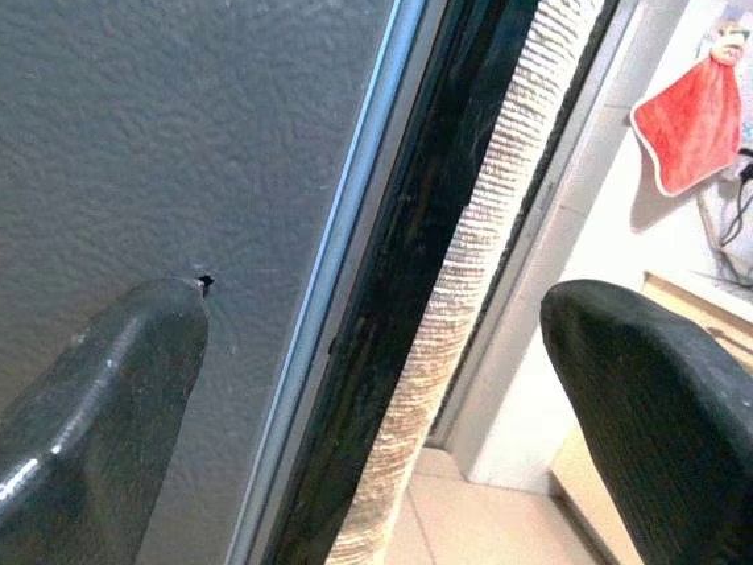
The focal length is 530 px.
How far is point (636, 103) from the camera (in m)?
0.993
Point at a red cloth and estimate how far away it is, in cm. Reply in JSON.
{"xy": [692, 131], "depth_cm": 96.1}
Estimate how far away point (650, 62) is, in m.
0.980
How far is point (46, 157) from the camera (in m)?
0.096
